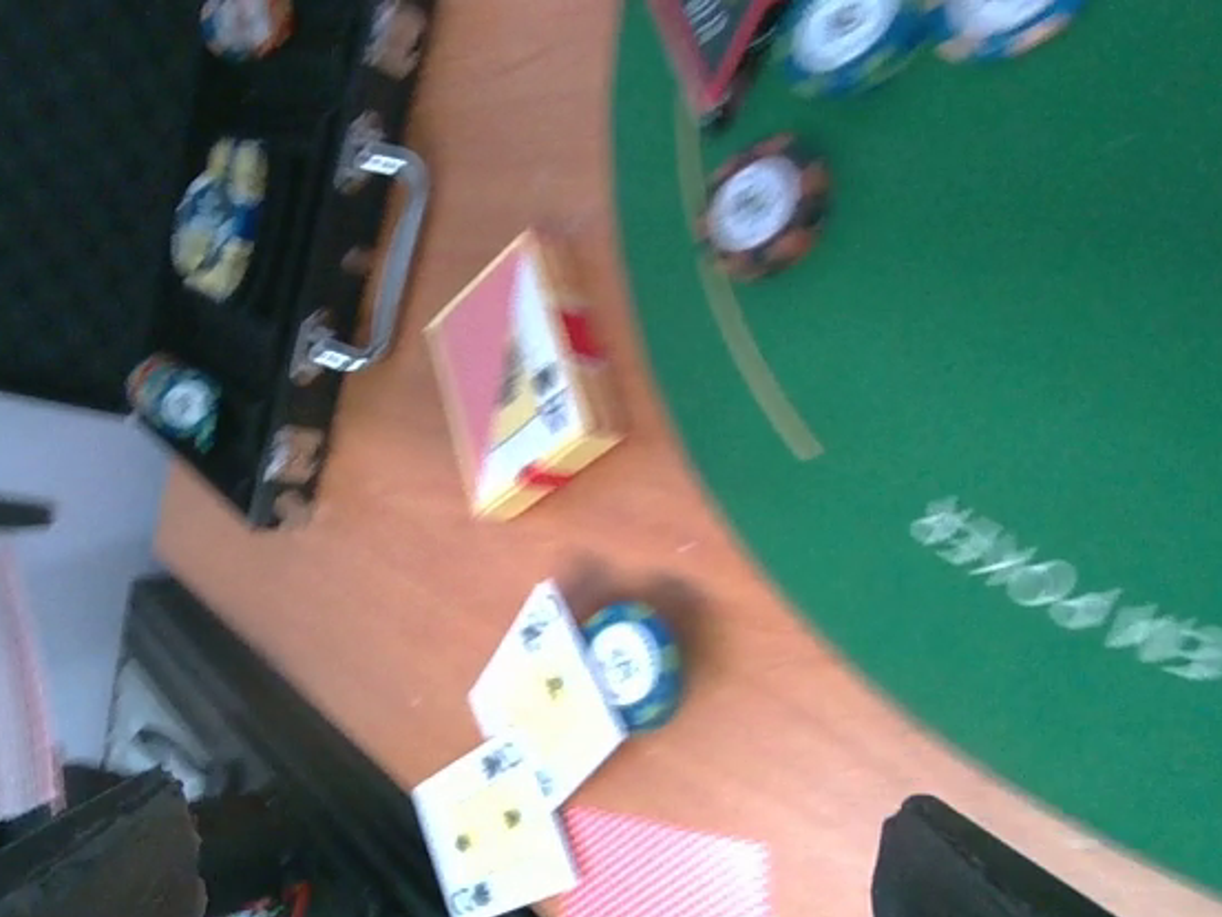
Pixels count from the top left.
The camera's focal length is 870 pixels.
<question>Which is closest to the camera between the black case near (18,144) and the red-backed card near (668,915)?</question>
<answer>The red-backed card is closest.</answer>
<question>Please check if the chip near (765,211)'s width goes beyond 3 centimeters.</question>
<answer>Yes.</answer>
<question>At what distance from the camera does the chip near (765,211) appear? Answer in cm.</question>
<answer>About 26 centimeters.</answer>
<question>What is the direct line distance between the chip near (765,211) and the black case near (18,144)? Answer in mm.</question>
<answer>It comes to 477 millimeters.</answer>
